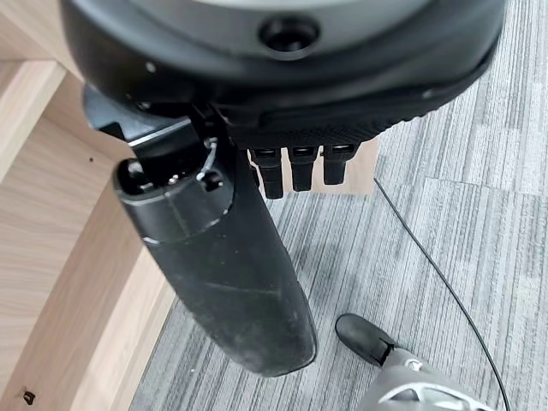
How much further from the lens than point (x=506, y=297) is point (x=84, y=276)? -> Roughly 140 millimetres farther from the camera.
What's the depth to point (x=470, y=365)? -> 481 millimetres.
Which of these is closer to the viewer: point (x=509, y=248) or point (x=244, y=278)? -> Pretty sure it's point (x=244, y=278).
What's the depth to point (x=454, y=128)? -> Estimated at 627 millimetres.
